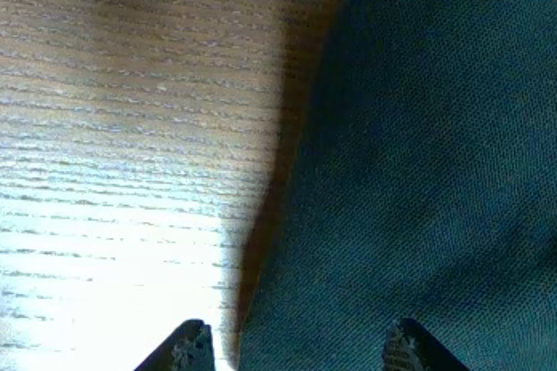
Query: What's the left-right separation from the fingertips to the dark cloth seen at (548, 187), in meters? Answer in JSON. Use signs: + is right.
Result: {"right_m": 0.07}
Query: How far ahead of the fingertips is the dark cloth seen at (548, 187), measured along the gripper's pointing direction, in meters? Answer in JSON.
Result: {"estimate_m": 0.06}
